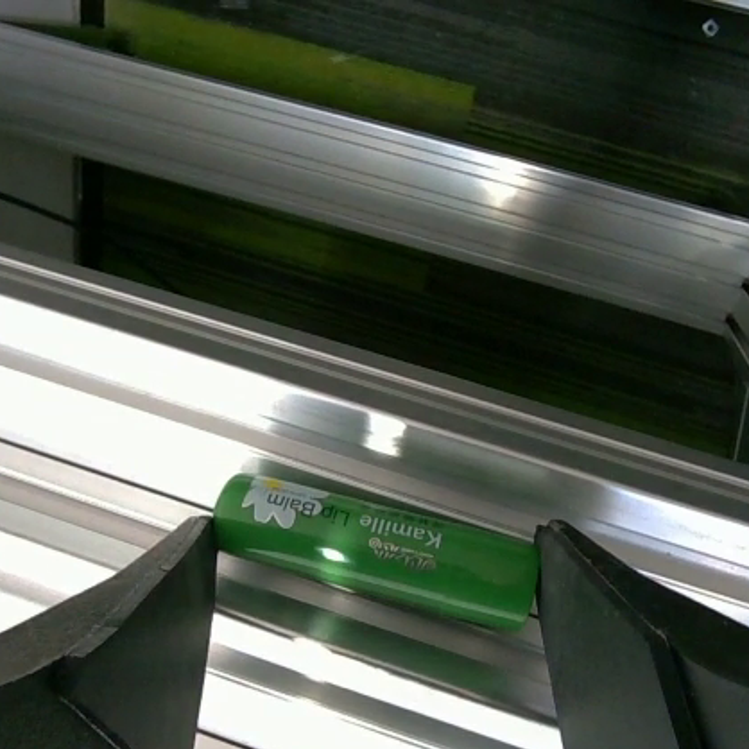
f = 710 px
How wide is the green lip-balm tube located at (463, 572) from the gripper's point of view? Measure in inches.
Roughly 0.7 in.

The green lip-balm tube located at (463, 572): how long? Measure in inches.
Roughly 2.6 in.

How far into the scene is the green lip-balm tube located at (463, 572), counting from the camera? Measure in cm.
Roughly 13.7 cm.

